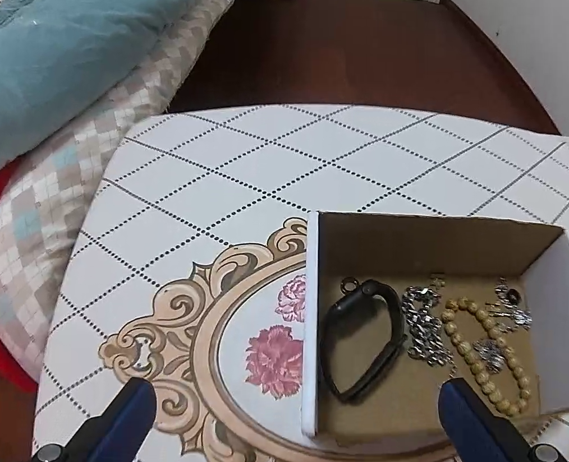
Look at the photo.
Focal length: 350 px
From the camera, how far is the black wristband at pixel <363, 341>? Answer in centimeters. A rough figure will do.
Somewhere near 22 cm.
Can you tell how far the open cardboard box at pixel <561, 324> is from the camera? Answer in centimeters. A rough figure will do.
17 cm.
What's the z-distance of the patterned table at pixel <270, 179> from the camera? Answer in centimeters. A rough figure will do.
It's roughly 30 cm from the lens.
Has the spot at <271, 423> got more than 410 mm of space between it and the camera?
No.
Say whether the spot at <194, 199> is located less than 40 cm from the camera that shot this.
Yes.
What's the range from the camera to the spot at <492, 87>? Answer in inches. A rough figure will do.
It's roughly 45 in from the lens.
